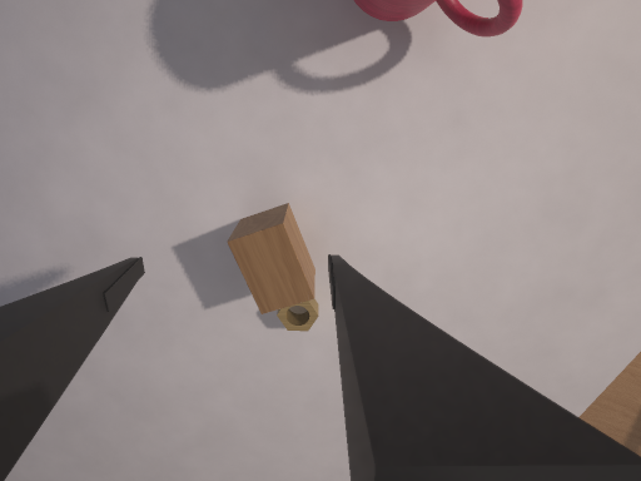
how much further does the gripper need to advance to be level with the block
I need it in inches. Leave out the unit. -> 4.5
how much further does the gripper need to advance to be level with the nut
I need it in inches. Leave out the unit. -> 6.1
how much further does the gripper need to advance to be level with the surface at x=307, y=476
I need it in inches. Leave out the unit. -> 6.4
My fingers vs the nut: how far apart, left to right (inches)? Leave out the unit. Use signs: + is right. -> +0.8
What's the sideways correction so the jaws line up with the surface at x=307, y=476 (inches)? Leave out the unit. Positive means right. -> +1.0
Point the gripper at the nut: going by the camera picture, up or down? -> down
